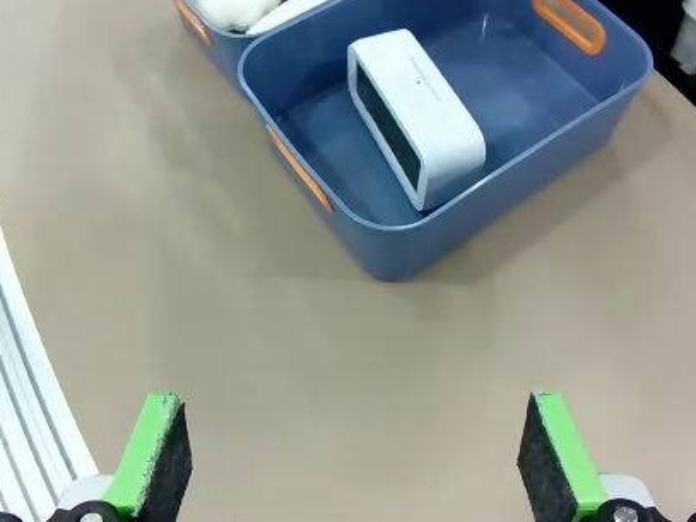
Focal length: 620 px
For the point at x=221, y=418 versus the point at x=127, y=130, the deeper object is the point at x=127, y=130.
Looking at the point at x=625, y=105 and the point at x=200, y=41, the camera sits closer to the point at x=625, y=105.
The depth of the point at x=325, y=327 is 17.4 inches.
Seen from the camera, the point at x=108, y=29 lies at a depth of 23.7 inches.
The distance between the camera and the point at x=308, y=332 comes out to 17.4 inches.
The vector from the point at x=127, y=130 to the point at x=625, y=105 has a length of 16.7 inches.
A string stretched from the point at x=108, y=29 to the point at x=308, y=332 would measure 16.1 inches.
